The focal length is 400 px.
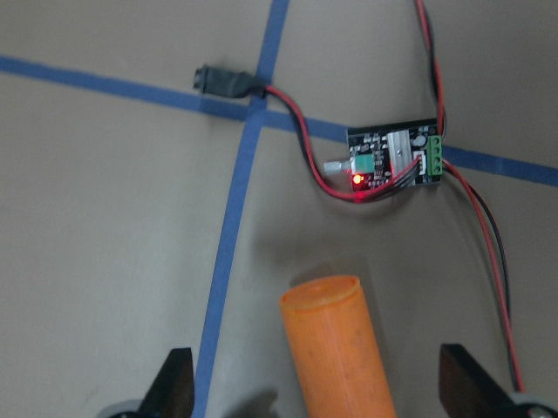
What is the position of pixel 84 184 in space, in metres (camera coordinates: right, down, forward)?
(-0.120, -0.016, 0.246)

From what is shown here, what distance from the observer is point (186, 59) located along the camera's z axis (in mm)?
236

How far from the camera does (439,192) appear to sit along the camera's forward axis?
23.2cm

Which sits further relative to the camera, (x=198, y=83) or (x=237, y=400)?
(x=237, y=400)

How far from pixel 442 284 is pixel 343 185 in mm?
81

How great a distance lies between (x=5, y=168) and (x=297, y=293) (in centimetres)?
19.5

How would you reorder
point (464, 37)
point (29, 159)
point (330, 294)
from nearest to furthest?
point (330, 294) → point (464, 37) → point (29, 159)

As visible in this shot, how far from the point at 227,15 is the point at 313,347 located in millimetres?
190

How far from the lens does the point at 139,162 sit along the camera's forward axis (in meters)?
0.242

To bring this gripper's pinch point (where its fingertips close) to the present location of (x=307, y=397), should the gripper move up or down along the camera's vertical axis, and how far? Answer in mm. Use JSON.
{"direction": "down", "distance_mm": 42}

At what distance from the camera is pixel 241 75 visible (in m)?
0.216

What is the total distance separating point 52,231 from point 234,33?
16.3cm

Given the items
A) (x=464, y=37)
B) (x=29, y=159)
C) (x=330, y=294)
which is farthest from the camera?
(x=29, y=159)

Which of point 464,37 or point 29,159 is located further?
point 29,159

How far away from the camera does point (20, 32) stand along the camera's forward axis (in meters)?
0.242

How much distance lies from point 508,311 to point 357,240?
95 mm

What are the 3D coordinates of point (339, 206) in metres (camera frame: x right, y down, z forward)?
(0.034, -0.002, 0.237)

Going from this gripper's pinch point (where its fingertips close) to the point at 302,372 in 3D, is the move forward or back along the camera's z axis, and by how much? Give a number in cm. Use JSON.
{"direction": "forward", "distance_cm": 5.1}

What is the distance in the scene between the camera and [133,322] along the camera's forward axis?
25.0 cm

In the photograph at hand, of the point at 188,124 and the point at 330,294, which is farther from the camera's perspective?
the point at 188,124

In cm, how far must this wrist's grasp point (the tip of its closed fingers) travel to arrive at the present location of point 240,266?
9.4

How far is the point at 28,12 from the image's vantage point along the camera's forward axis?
24.1cm

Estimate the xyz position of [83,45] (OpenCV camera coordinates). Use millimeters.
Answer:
(-118, -98, 240)

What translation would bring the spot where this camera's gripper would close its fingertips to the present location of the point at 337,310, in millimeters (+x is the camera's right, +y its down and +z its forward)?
(16, -8, 40)

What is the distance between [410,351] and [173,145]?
18.7cm

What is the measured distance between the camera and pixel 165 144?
9.47 inches

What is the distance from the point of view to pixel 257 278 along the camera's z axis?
0.243 m
